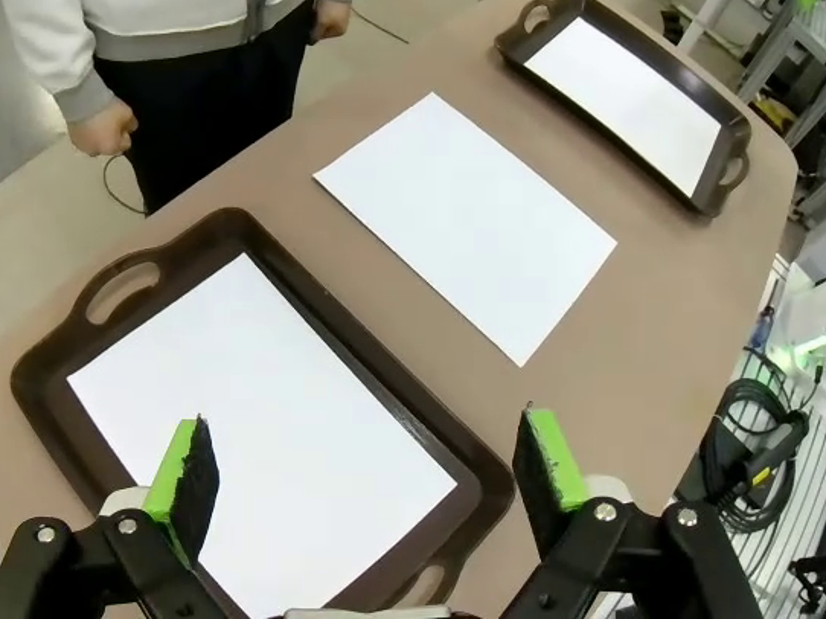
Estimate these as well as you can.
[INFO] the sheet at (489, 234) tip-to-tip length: 0.29 m.
